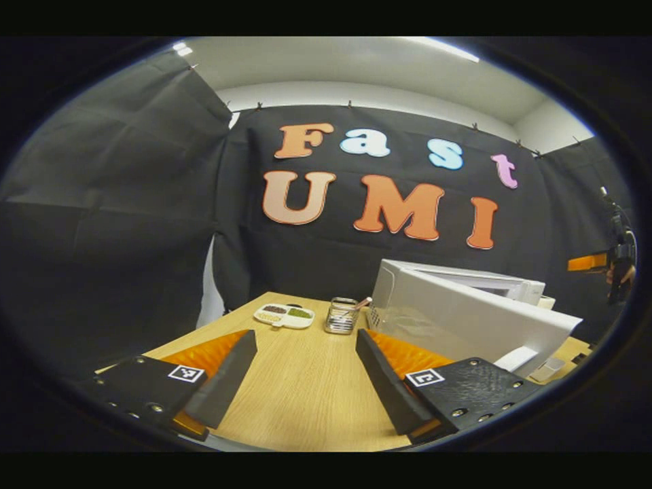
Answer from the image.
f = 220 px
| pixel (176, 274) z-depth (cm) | 79.3 |
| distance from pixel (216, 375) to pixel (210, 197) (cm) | 108.2 |
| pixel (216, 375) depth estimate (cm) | 7.6 |
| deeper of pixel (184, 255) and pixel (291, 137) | pixel (291, 137) |
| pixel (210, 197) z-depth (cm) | 95.9 |
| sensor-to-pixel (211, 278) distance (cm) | 101.1 |
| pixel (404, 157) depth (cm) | 87.7 |
